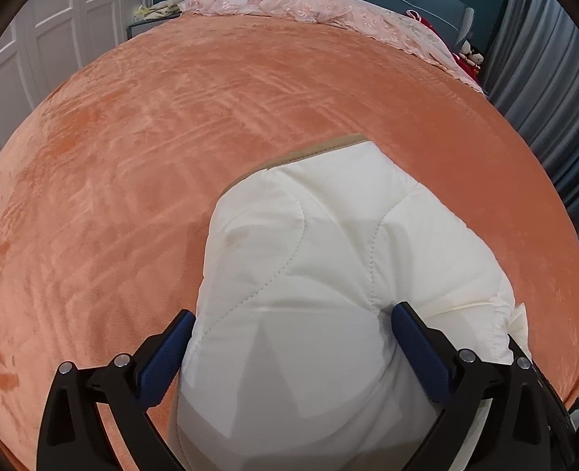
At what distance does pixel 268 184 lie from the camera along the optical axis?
121mm

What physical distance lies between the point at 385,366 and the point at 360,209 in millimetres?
78

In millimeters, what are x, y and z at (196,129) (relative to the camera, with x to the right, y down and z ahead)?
(-96, -109, 216)

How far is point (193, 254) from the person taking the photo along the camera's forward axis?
0.148m

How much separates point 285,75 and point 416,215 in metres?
0.322

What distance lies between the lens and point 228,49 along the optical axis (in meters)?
0.375

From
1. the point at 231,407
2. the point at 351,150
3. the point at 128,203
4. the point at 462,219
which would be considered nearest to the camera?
the point at 231,407

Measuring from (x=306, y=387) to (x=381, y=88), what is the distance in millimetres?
472

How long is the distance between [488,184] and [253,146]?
35.7 centimetres

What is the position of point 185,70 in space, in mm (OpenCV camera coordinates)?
(-175, -278, 300)

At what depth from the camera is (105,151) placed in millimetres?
185

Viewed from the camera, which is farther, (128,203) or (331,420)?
(128,203)

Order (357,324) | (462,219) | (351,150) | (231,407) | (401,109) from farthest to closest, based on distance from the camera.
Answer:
(401,109), (462,219), (351,150), (357,324), (231,407)

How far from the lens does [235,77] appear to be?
293 millimetres

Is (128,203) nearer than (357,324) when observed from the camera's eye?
No

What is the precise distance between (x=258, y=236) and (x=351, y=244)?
44 millimetres

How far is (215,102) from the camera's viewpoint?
0.249 metres

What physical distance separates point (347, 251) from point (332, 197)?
0.028 meters

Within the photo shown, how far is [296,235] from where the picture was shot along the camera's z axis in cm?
10.7

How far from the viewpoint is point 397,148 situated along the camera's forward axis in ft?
0.837

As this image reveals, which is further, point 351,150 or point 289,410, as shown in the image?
point 351,150

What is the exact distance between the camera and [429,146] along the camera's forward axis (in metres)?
0.280

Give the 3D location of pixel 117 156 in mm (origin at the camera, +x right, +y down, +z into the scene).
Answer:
(-173, -81, 184)
